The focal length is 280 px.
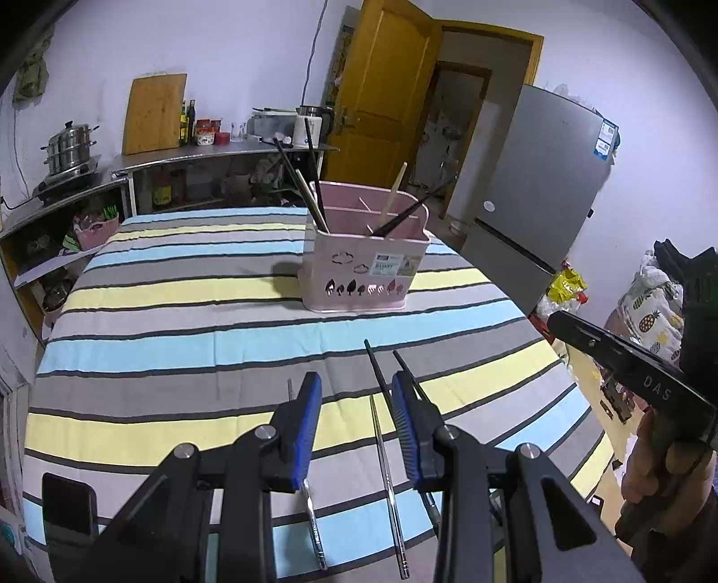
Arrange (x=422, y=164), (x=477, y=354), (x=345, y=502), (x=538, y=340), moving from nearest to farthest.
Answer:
(x=345, y=502), (x=477, y=354), (x=538, y=340), (x=422, y=164)

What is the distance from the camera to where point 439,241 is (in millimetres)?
618

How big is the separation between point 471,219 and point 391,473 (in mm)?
3170

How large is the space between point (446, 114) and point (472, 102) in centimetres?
67.0

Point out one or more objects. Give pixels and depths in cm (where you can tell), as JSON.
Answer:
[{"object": "black phone", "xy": [67, 505]}, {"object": "cutting board", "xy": [155, 115], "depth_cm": 85.0}, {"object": "striped cloth", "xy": [180, 314], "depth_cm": 28.3}, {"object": "grey fridge", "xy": [534, 193], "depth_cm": 94.9}, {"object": "pink utensil holder", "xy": [366, 265], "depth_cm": 32.4}]

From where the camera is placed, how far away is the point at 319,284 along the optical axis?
327mm

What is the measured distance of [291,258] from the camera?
420 millimetres

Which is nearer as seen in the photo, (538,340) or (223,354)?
(223,354)

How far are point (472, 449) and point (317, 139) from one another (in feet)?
5.025

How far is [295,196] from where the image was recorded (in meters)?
1.613

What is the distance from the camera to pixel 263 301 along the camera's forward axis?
1.108ft

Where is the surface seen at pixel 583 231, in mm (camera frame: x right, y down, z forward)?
(1393, -470, 1206)

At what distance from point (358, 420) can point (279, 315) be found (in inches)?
6.17

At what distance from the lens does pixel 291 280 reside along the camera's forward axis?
38.2 cm

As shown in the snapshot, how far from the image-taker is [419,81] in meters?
1.480

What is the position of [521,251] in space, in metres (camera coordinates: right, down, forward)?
(0.770, -0.264, 1.097)

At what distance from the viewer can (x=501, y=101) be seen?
198.8cm

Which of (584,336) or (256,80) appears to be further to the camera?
(256,80)
